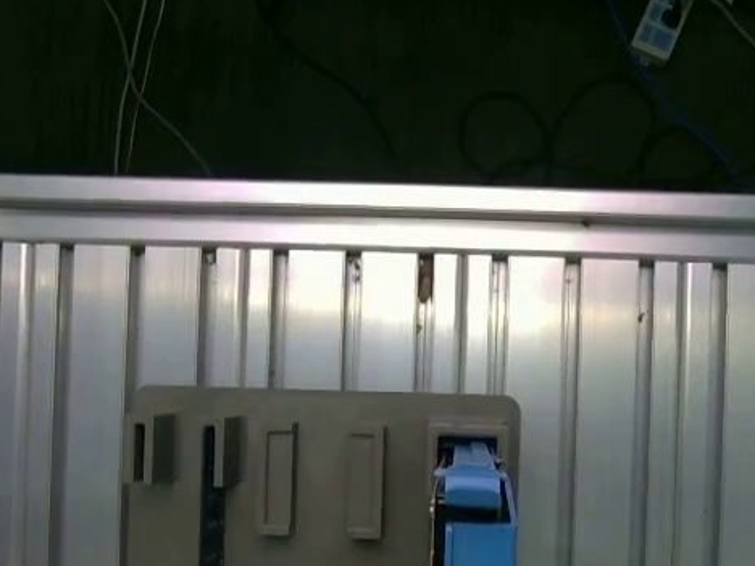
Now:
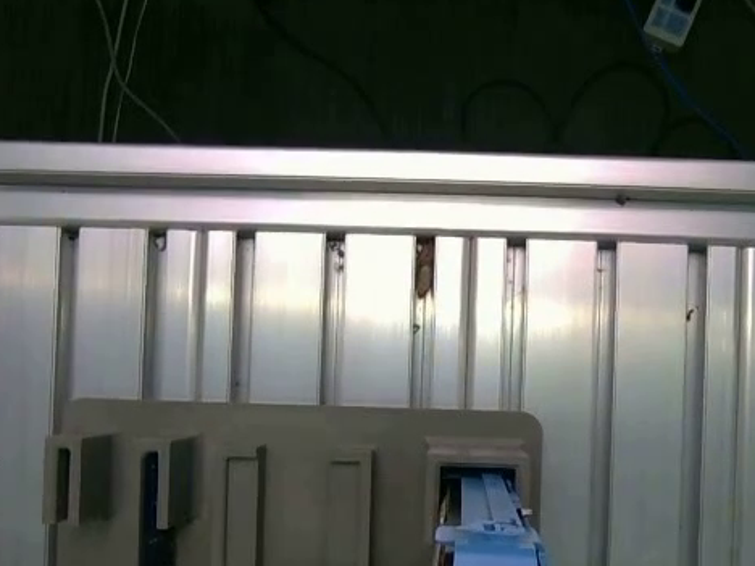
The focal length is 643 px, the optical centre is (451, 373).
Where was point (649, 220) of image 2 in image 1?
[607, 240]
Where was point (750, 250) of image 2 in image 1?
[690, 265]
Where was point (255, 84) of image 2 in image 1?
[264, 95]
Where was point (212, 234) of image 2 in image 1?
[253, 252]
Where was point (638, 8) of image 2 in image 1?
[625, 25]
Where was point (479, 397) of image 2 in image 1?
[470, 384]
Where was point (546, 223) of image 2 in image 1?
[524, 242]
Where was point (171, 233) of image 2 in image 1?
[220, 250]
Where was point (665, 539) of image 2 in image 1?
[620, 498]
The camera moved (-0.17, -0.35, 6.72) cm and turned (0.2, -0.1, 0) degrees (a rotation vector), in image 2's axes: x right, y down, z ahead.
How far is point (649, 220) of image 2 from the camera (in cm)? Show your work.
Same point in image 1: (607, 240)
Lens distortion: small
Corrected for the turn = (607, 240) rotated by (-0.2, 0.1, 0) degrees = (608, 242)
Parallax in x = 608 - 649 = -41 px
Pixels from centre = 608 - 451 = 157 px
Depth = (focal length * move right - pixels from centre * move ahead) / parallax = (643 * (-0.17) - 157 * 6.72) / (-41) = (-109.31 - 1055.04) / (-41) = -1164.35 / (-41) = 28.4 cm
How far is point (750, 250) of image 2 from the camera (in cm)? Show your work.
Same point in image 1: (690, 265)
Lens distortion: small
Corrected for the turn = (690, 265) rotated by (-0.2, 0.1, 0) degrees = (691, 267)
Parallax in x = 691 - 750 = -59 px
Pixels from centre = 691 - 451 = 240 px
Depth = (focal length * move right - pixels from centre * move ahead) / parallax = (643 * (-0.17) - 240 * 6.72) / (-59) = (-109.31 - 1612.8) / (-59) = -1722.11 / (-59) = 29.2 cm
